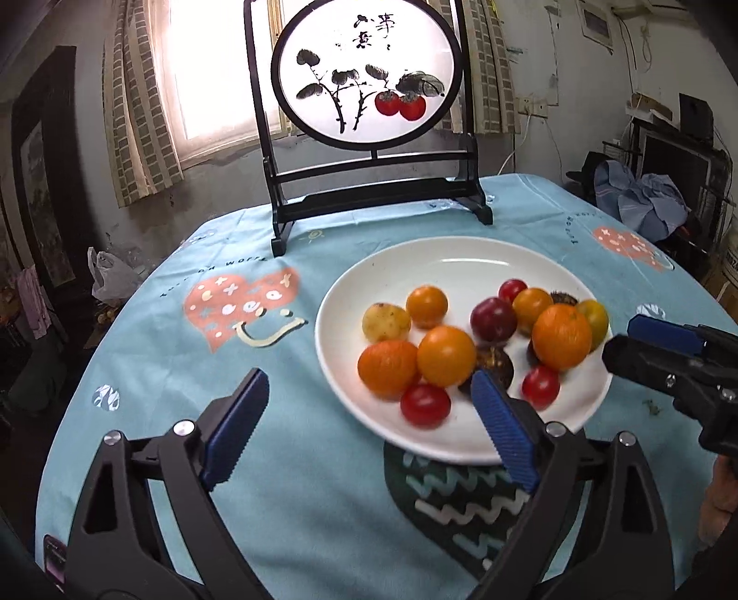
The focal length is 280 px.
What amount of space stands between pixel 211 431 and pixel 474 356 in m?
0.145

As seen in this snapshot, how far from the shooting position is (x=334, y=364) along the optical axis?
197 millimetres

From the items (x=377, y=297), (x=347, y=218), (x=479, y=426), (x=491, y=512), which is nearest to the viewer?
(x=491, y=512)

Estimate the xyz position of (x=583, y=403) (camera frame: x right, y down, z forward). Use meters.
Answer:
(0.146, 0.075, 0.141)

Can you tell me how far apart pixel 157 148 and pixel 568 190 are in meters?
1.807

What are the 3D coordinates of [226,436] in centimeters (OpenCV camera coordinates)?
(-4.4, 4.4, 7.1)

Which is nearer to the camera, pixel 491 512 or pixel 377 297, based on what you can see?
pixel 491 512

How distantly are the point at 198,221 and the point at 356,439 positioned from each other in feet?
3.890

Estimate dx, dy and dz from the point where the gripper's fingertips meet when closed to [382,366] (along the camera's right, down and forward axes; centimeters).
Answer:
(0.9, 1.2, 4.4)

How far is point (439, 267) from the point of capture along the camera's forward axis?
0.310m

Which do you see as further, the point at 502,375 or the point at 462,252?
the point at 462,252

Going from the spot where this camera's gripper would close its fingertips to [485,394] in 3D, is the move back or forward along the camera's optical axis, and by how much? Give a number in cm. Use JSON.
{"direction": "back", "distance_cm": 3.2}

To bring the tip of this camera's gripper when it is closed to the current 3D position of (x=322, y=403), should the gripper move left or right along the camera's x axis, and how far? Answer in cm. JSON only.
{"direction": "left", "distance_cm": 3.5}

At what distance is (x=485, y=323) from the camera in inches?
8.08

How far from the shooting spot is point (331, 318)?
0.240 m

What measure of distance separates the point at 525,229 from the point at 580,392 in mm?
307

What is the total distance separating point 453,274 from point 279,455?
9.64 inches

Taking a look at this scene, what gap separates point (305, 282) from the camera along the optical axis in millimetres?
328

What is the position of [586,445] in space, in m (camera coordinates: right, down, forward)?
(0.065, 0.045, 0.056)

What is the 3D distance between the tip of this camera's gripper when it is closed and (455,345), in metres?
0.057

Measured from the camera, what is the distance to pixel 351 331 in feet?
0.807

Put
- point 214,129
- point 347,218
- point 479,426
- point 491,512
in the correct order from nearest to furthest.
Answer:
point 491,512, point 479,426, point 347,218, point 214,129

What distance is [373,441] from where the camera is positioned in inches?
6.74

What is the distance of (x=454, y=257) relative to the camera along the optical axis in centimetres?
31.3

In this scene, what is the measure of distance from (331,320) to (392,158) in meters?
0.316

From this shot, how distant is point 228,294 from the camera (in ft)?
1.053

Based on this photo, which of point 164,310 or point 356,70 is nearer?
point 164,310
